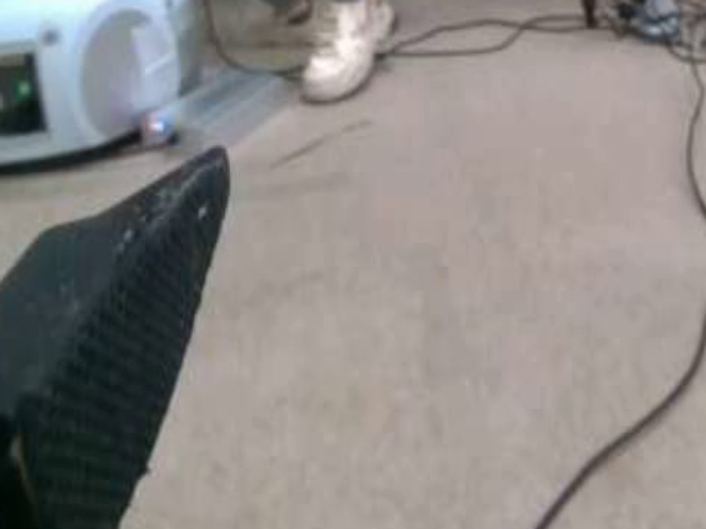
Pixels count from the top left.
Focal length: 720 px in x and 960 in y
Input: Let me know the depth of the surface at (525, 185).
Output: approx. 1.022 meters
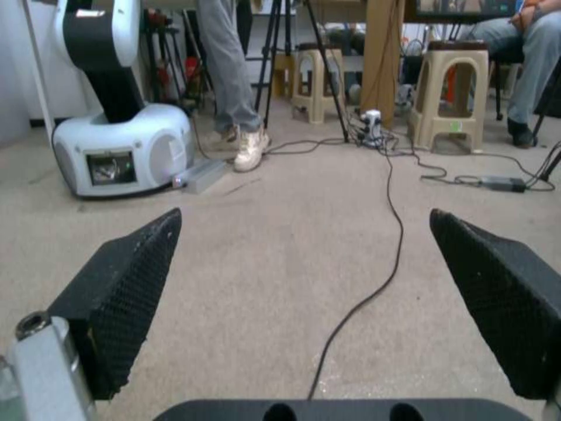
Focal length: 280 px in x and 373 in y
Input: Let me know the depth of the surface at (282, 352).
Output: approx. 0.548 meters
